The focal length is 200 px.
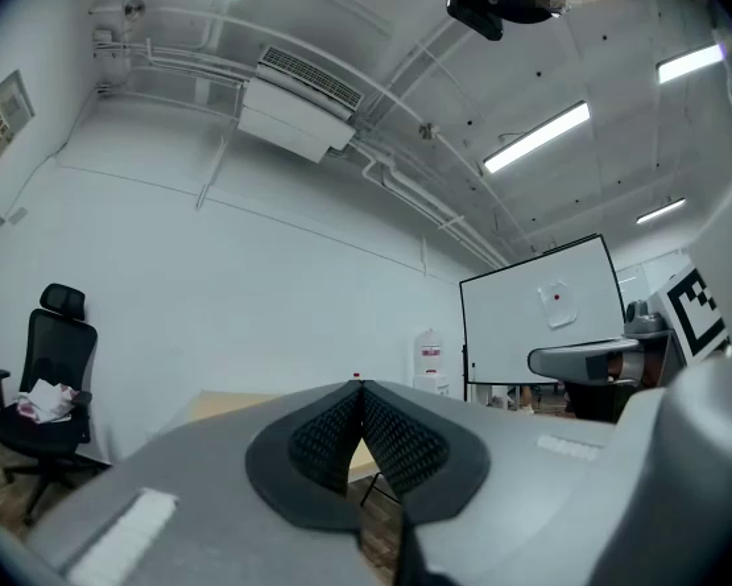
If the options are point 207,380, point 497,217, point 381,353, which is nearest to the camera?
point 207,380

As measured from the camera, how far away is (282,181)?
1.584m

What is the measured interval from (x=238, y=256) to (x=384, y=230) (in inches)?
62.00

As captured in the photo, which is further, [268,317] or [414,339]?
[414,339]

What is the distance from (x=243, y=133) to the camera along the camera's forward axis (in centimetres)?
140.2

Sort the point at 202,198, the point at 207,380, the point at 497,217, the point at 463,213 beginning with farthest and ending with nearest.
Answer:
1. the point at 497,217
2. the point at 463,213
3. the point at 202,198
4. the point at 207,380

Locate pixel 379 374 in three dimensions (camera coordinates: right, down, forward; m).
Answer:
(0.125, 0.752, 1.768)

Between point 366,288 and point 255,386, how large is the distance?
1237 millimetres

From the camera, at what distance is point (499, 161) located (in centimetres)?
151.5

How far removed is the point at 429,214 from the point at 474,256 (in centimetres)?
210.0

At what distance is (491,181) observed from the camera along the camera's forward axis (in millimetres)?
2614

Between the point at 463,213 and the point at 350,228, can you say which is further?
the point at 463,213

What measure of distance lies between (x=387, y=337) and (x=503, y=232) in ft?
12.494

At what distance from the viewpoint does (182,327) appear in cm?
94.1

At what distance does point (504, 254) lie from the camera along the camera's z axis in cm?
389.6

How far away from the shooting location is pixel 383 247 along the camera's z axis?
2155 millimetres

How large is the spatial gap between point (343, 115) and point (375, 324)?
6.037ft

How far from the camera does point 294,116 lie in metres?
1.180

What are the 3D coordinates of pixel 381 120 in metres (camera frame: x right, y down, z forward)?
(0.178, -1.764, 1.647)

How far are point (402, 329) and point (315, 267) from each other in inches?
43.79

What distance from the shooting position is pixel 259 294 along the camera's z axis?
4.218ft

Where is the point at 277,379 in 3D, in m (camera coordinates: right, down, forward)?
(-0.605, 0.602, 1.240)

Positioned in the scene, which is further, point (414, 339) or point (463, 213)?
point (463, 213)
